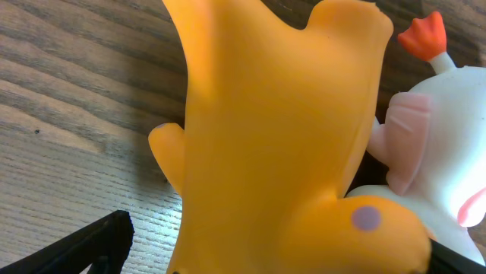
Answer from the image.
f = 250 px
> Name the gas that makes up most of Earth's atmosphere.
Nitrogen
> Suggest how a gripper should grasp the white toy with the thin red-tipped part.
Gently around its body, avoiding the thin part
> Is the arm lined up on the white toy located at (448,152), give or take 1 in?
no
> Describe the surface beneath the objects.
A brown wood-grain surface
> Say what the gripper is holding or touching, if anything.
It seems to be touching or holding the orange toy
